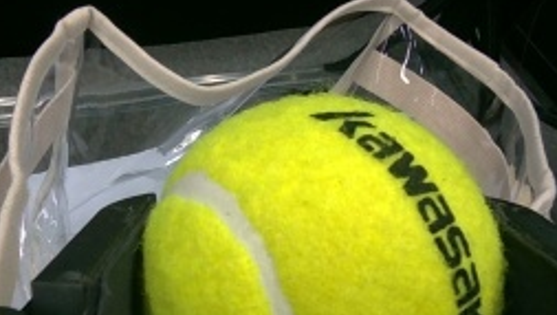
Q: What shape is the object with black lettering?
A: It is round, like a sphere.
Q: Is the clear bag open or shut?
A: The clear bag is open at the top.
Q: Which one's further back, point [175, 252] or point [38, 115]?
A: Point [38, 115]
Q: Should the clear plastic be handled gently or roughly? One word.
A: Gently
